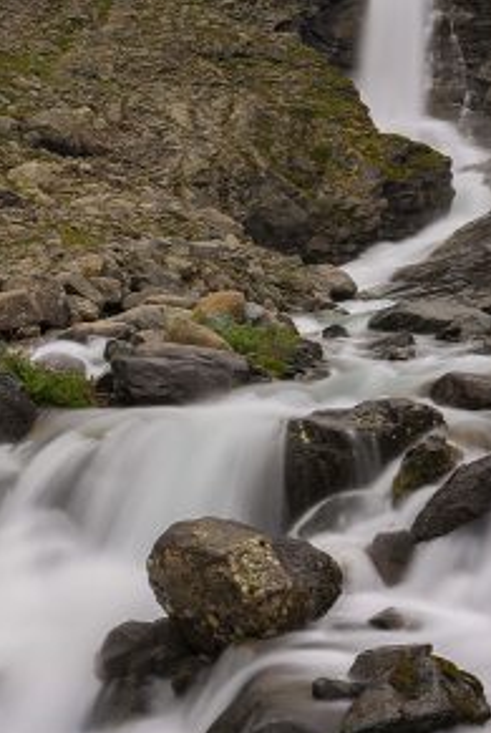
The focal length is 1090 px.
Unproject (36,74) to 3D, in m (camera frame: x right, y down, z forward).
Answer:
(-8.15, -11.39, 41.92)

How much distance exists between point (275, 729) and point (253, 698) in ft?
1.92

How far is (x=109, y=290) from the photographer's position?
23307 mm

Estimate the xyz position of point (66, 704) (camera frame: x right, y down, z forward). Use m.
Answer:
(-1.77, 3.32, 10.93)

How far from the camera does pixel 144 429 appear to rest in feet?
51.7

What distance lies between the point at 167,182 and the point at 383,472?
2214 cm

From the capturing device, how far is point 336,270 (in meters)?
32.0

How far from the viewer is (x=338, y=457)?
14.3 metres

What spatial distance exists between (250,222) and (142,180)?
3710mm

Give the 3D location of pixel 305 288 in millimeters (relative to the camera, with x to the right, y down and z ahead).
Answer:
(1604, -2092, 29148)

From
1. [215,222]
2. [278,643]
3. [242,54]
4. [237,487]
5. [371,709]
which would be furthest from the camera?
[242,54]

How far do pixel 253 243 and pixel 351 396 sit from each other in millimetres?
15976

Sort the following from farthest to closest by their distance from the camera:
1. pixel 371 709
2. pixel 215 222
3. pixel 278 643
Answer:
pixel 215 222 → pixel 278 643 → pixel 371 709

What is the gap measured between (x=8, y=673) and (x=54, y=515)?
3.29m

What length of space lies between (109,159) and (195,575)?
26901 millimetres

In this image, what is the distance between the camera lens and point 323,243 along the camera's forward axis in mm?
35680

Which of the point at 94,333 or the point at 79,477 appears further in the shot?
the point at 94,333

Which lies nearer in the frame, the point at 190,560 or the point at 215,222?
the point at 190,560

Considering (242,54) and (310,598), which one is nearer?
(310,598)

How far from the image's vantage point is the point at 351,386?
19.0m

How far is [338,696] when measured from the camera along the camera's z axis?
29.5ft

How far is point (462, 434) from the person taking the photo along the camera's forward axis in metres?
15.1

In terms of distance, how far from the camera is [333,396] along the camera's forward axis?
18227mm
